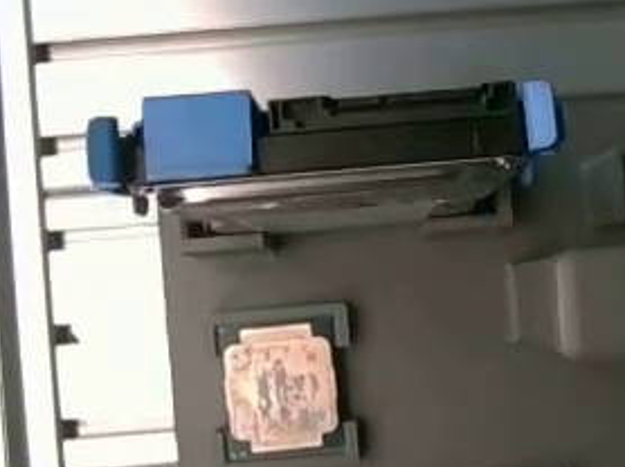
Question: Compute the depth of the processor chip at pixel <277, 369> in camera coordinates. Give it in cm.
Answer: 35.1 cm

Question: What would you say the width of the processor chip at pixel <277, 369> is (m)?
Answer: 0.044 m

